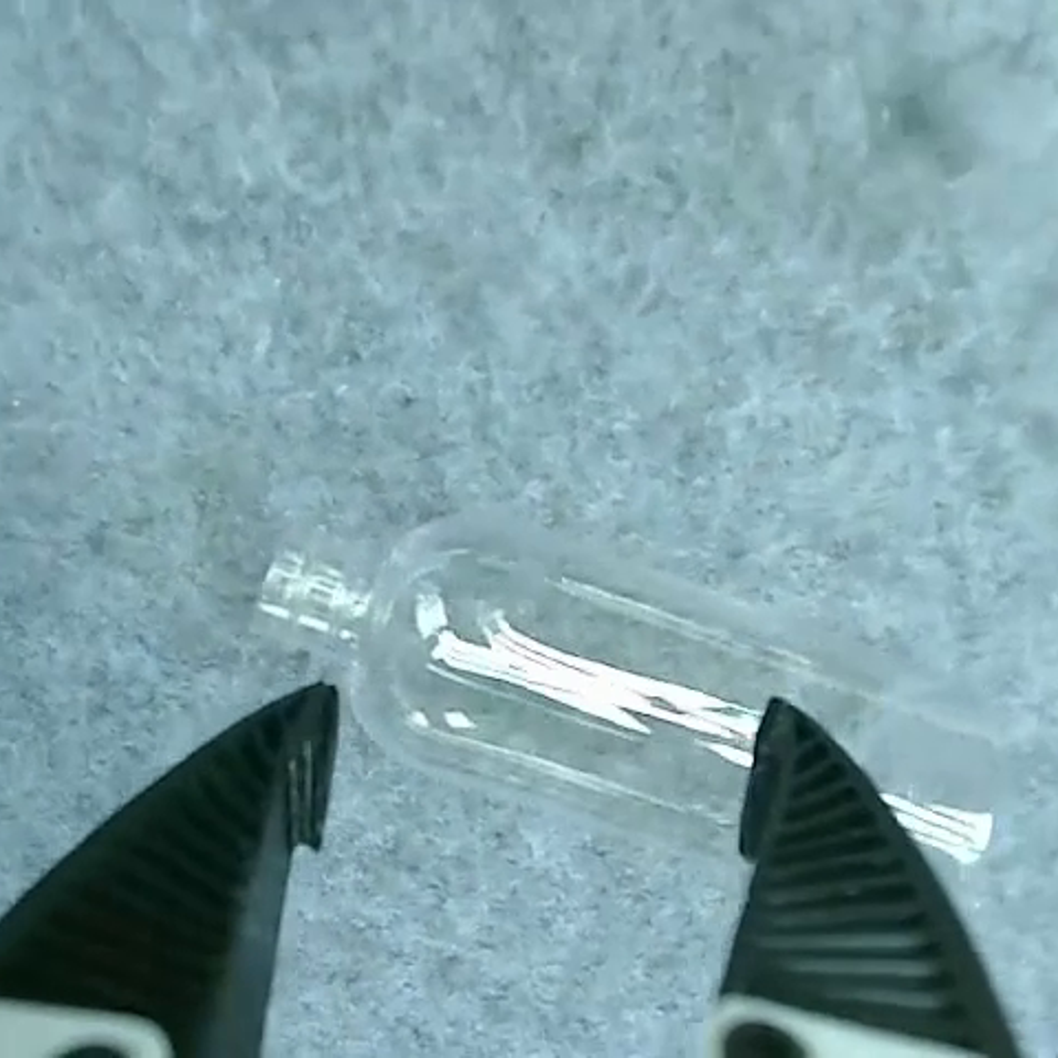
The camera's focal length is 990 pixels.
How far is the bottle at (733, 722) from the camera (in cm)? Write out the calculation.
Actual size ≈ 13.8 cm
Edges: (262, 584), (988, 798)
Apparent size = √((988 - 262)² + (798 - 584)²) = 757 px
Distance = focal length · actual size / apparent size = 990 · 13.8 / 757 = 18.0 cm
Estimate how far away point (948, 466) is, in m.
0.156
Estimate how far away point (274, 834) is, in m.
0.105
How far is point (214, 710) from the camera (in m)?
0.179
